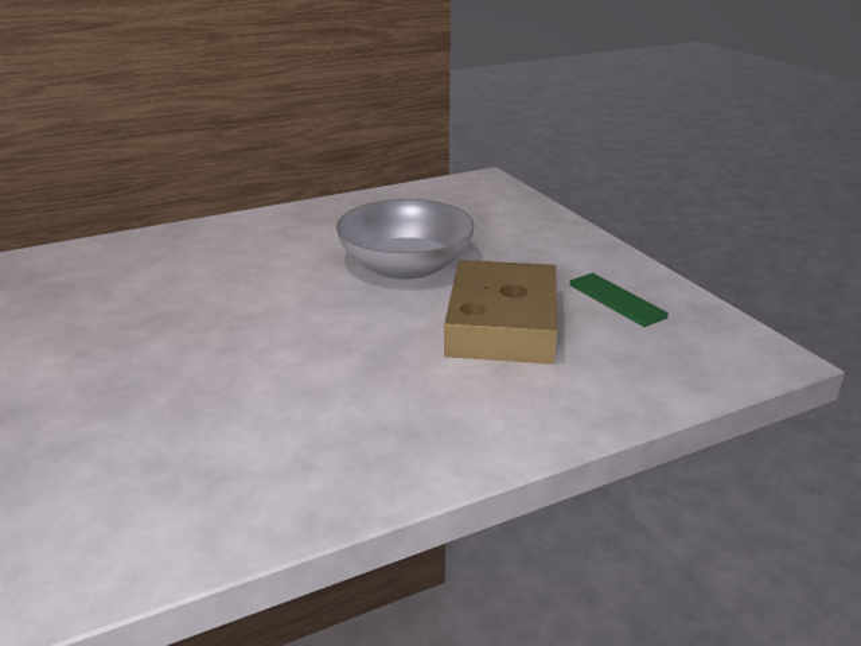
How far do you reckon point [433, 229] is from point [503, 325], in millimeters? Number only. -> 228
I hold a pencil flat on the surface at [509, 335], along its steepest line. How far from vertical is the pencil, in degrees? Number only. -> 1
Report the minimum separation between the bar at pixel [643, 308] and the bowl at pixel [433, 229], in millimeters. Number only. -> 101
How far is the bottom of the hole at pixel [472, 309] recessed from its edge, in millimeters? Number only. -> 11
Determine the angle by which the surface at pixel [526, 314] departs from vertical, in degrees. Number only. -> 90
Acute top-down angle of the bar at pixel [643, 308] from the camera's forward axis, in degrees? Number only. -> 34
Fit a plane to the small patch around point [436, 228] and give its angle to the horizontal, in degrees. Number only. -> 50
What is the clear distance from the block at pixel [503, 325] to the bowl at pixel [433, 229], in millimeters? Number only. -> 11
